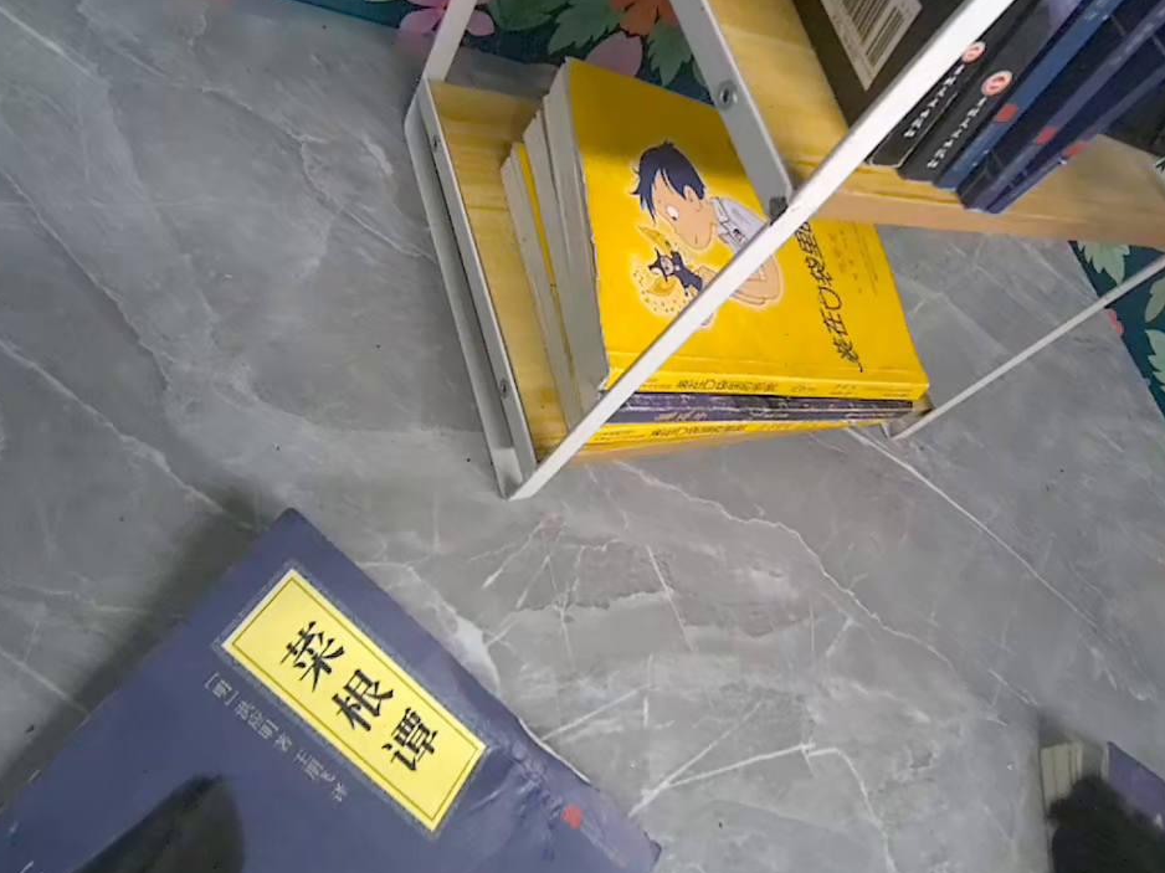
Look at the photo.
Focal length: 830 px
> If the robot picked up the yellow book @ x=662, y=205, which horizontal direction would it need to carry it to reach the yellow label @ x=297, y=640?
Left.
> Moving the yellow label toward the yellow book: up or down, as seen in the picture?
Up.
